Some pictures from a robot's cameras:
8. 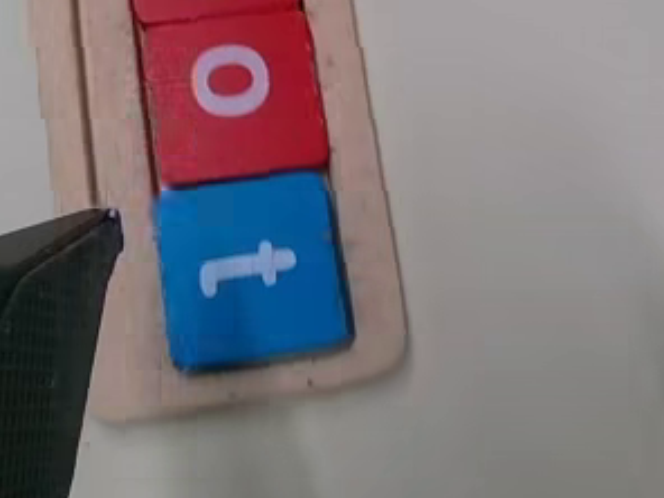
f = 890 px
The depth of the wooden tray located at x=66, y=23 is 149mm.
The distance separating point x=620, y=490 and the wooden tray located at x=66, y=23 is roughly 121mm.
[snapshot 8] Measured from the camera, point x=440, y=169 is 151mm away.
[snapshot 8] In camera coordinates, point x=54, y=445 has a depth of 83mm.
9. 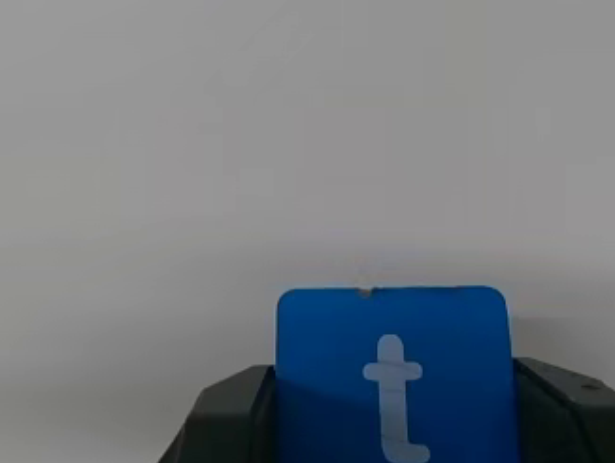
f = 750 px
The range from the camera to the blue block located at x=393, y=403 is 92mm.
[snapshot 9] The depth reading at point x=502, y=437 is 90mm.
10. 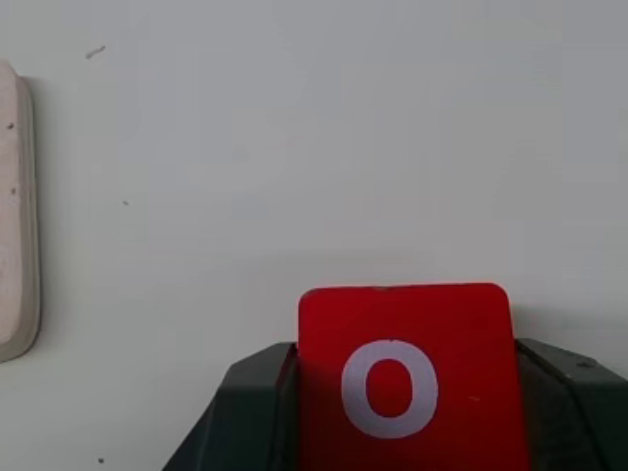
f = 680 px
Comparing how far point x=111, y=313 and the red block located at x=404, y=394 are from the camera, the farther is point x=111, y=313.
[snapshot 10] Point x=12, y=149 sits 128mm from the camera.
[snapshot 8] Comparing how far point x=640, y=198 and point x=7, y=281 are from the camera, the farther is point x=640, y=198.
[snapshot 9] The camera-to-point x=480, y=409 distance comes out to 91mm.
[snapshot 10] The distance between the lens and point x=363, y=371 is 90mm.
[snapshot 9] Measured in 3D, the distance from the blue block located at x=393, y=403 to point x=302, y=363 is 13mm.
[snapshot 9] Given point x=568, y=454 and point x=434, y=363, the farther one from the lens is point x=434, y=363.
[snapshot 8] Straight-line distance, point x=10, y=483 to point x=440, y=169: 96mm.
